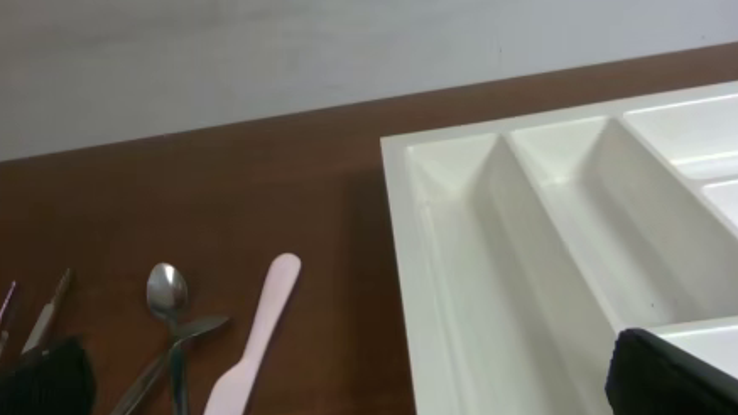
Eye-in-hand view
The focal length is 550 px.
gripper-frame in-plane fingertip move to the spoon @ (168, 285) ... left: 0.13 meters / down: 0.16 meters
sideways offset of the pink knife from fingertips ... left: 0.07 meters
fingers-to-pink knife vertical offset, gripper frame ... down: 0.18 meters
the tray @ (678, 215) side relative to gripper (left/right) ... right
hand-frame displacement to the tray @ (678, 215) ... right: 0.20 meters / down: 0.10 meters / forward: 0.22 meters
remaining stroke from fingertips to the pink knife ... 0.14 meters
